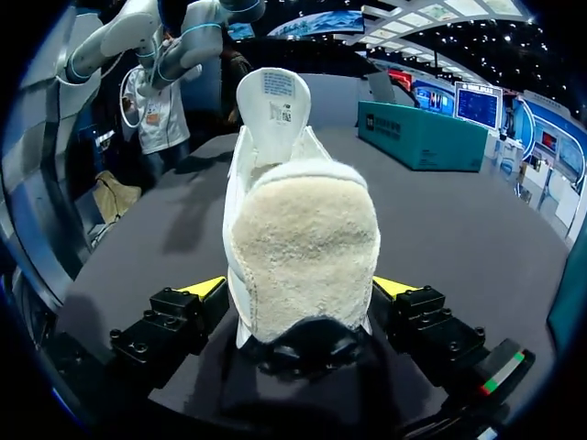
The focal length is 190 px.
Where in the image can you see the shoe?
(304, 248)

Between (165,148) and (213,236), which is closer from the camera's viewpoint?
(213,236)

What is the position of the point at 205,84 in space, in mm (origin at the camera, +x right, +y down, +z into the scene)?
(-1231, -1698, 1998)

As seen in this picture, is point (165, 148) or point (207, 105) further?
point (207, 105)

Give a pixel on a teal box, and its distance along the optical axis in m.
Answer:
[422,137], 0.335 m

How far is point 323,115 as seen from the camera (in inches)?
94.34

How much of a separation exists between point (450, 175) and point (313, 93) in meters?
2.360

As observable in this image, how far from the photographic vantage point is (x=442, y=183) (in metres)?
0.320

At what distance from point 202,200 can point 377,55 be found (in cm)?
622.7

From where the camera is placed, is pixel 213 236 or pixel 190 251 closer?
pixel 190 251

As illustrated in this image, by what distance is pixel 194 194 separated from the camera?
0.316 meters

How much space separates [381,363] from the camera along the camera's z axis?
93 millimetres

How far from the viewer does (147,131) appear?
2.904 ft

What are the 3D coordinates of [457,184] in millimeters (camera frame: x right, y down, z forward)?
(348, -58, 316)

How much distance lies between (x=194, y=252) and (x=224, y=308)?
0.119 m

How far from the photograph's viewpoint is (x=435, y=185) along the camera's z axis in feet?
1.025

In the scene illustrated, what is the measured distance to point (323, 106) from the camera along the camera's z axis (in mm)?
2322

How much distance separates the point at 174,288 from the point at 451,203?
40.6cm

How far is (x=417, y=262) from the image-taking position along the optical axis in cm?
16.7
